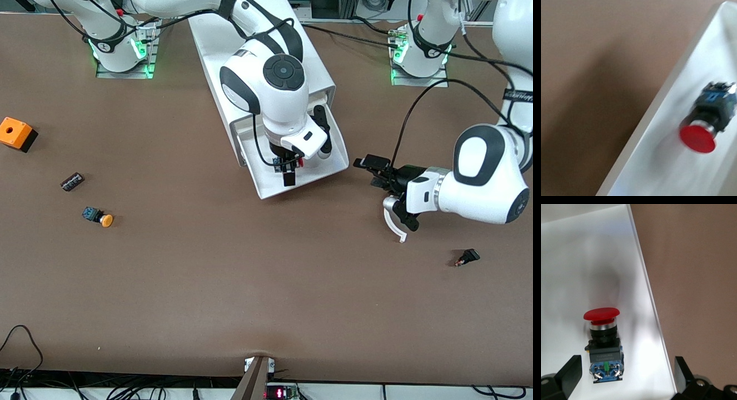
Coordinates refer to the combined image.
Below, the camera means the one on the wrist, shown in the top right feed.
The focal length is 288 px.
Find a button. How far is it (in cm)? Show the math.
Position in the image: (708, 115)
Opposite edges: (694, 104), (727, 124)
Span in pixels = sqrt((727 - 694)^2 + (124 - 104)^2) = 39 px
Physical span: about 4.0 cm
Depth = focal length * physical span / span in pixels = 288 * 4.0 / 39 = 29.5 cm
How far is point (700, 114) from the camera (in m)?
0.29
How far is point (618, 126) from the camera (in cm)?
44.2
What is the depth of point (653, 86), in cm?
47.9
